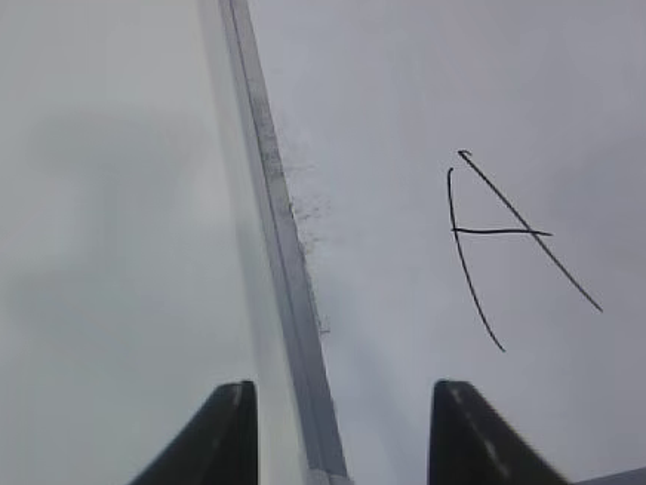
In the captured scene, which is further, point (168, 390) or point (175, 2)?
point (175, 2)

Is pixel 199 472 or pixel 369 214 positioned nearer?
pixel 199 472

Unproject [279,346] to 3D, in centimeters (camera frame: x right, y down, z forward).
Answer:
(-2.3, 5.4, 37.7)

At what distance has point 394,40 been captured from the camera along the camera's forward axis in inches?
18.86

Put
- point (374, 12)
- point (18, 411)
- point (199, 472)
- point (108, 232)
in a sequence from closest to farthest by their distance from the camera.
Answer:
point (199, 472) → point (18, 411) → point (108, 232) → point (374, 12)

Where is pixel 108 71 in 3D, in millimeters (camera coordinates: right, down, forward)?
(-139, -111, 477)

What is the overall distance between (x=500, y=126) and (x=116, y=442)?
27.9cm

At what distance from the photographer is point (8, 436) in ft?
1.18

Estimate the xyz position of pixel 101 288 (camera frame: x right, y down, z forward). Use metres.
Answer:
(-0.120, 0.025, 0.399)

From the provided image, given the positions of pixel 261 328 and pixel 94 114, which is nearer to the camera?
pixel 261 328

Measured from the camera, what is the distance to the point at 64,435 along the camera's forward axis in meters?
0.36

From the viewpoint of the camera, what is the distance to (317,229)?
0.41 meters

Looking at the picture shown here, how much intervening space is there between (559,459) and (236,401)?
0.28 m

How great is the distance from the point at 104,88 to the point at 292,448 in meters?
0.26

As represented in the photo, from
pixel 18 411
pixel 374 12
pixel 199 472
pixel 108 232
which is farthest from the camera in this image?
pixel 374 12

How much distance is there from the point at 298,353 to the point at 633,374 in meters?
0.17

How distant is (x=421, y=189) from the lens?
420 millimetres

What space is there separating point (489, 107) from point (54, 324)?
28.1 centimetres

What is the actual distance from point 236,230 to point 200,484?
332mm

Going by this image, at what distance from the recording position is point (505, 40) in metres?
0.47

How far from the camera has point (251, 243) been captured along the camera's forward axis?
0.41 metres

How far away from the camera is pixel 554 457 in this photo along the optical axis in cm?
34.1

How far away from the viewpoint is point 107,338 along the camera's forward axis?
1.259ft
